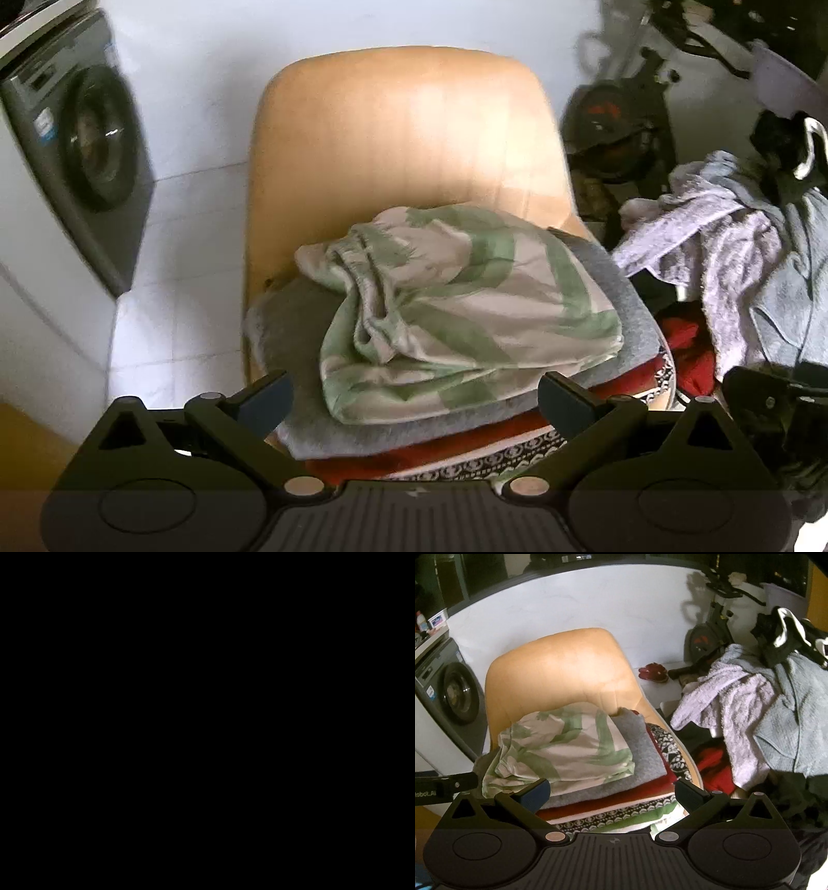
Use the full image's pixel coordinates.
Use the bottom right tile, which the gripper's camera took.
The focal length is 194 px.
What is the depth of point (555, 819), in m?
0.343
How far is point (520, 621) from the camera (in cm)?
115.2
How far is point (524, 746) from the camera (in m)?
0.388
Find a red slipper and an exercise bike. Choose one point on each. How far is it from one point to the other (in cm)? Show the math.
Red slipper: at (652, 671), depth ≈ 162.9 cm
Exercise bike: at (712, 636), depth ≈ 120.6 cm
Gap across the image ≈ 45.4 cm
Depth gap = 162.9 - 120.6 = 42.3 cm
Total distance = sqrt(gap across the image^2 + depth gap^2) = sqrt(45.4^2 + 42.3^2) = 62.1 cm
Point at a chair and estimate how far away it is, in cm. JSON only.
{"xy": [559, 667], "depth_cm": 49.9}
